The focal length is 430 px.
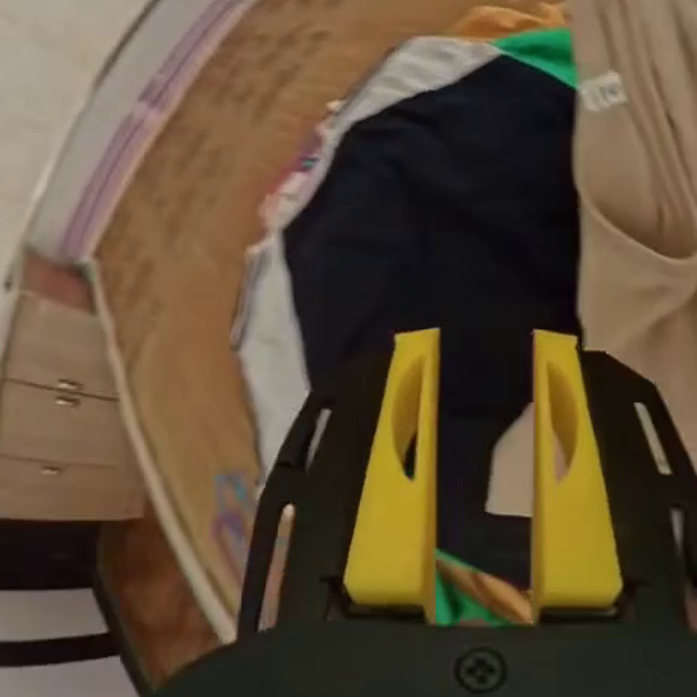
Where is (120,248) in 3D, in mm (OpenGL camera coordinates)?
(-937, 378, -1628)

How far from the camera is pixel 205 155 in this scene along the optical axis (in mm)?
1280

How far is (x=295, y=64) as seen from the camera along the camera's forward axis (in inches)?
42.87

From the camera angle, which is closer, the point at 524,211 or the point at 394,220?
the point at 524,211

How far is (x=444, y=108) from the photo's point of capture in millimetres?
523

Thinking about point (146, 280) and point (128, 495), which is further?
point (128, 495)

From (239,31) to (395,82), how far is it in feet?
4.758

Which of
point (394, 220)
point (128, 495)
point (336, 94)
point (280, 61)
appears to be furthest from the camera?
point (128, 495)

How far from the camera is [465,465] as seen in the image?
0.388 m

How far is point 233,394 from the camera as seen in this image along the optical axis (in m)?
0.841

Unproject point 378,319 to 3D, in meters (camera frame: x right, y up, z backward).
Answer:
(0.035, 0.034, -0.506)

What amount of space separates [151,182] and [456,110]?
1.461 m

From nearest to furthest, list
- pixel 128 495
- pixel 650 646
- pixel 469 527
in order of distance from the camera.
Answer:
pixel 650 646
pixel 469 527
pixel 128 495

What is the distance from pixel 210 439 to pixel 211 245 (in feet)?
1.563

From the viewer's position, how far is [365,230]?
58.1 centimetres

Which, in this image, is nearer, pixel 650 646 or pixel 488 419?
pixel 650 646

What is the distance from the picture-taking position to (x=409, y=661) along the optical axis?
48 millimetres

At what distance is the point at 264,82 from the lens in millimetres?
1174

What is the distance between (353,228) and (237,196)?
565 mm

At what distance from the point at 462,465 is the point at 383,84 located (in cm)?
59.4

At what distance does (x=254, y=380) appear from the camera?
654 millimetres

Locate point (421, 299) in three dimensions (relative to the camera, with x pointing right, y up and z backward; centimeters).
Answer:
(8.4, 5.7, -49.3)

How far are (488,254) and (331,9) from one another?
3.731ft
